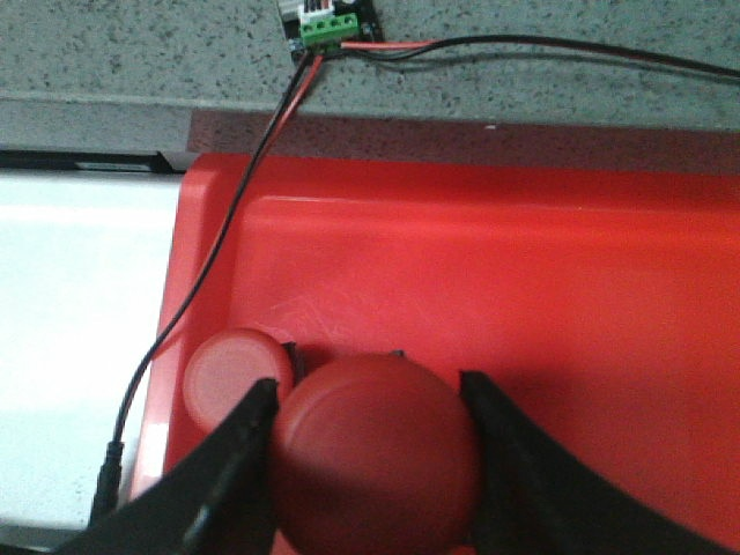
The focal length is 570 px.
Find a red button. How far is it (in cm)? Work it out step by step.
Position in the image: (377, 461)
Endpoints: (272, 454), (479, 454)
Span in pixels = 479 − 272 = 207 px
Real span ≈ 3.3 cm
Depth = focal length × real span ÷ span in pixels = 570 × 3.3 ÷ 207 = 9.1 cm
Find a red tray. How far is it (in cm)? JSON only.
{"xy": [555, 279], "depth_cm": 28.2}
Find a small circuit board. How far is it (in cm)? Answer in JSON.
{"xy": [330, 21], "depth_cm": 20.4}
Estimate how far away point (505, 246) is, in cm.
28.7
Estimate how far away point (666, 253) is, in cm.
28.3
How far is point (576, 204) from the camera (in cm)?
28.6
